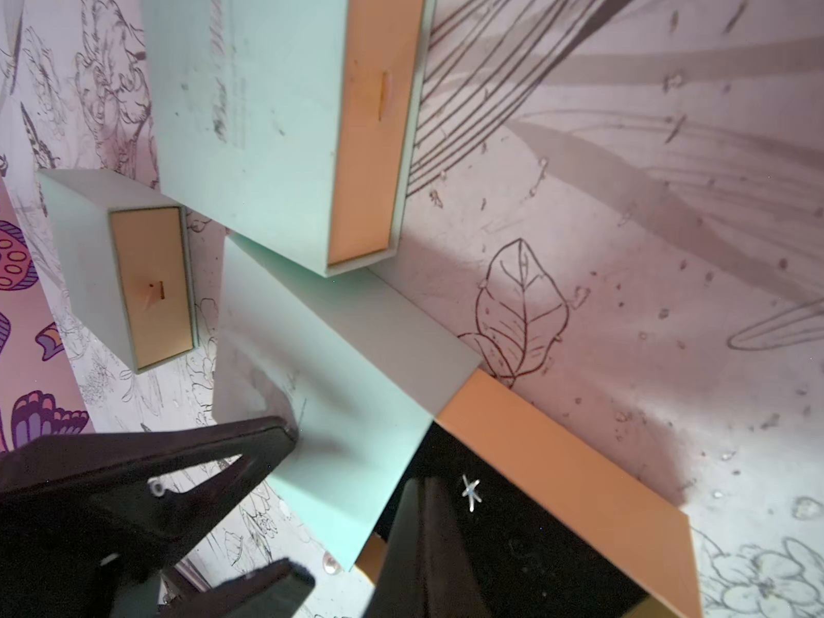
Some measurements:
[request] what's the in-plane offset to the open drawer located at column 553, row 438 from the tool tip's line
I need it in m.
[reply] 0.038 metres right and 0.008 metres up in the gripper frame.
[request] Question for the scene: gripper goes 0.03 metres ahead in its facing direction — is the open drawer located at column 553, row 438 still beyond it? Reply YES or NO.
[reply] NO
